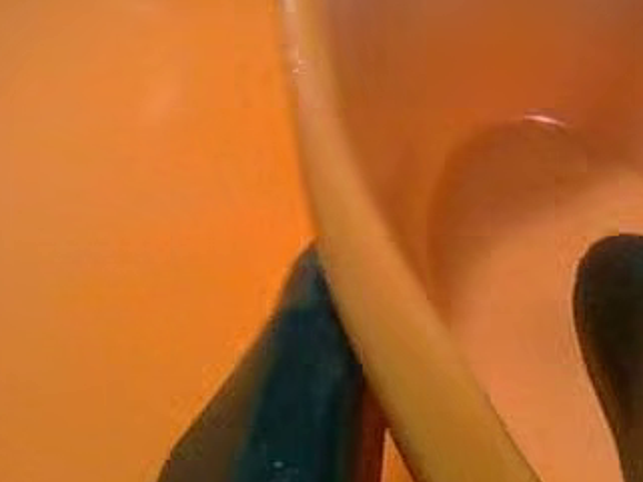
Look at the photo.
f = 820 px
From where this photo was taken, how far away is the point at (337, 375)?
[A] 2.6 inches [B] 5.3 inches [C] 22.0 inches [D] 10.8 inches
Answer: [A] 2.6 inches
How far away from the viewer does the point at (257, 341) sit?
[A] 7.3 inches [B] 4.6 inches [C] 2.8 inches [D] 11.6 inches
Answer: [C] 2.8 inches
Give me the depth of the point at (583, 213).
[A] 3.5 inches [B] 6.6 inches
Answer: [B] 6.6 inches
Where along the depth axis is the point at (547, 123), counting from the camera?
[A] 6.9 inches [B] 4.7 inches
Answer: [A] 6.9 inches
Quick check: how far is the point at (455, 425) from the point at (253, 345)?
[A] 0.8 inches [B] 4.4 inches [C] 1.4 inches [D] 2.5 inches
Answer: [A] 0.8 inches
